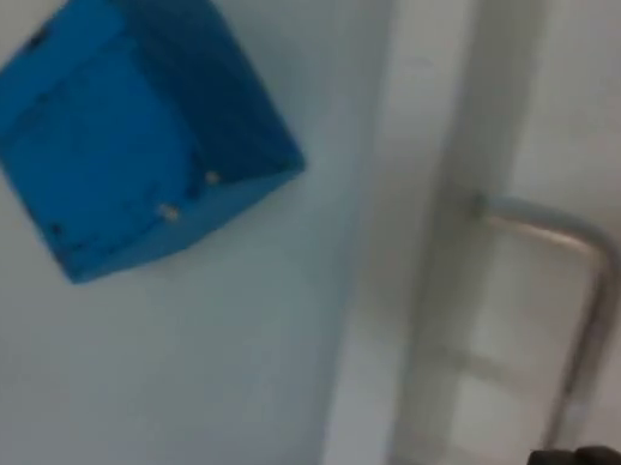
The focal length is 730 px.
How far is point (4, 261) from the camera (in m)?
0.26
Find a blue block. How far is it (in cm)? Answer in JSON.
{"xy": [126, 133], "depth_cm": 15.8}
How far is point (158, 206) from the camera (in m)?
0.16
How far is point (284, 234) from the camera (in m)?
0.21
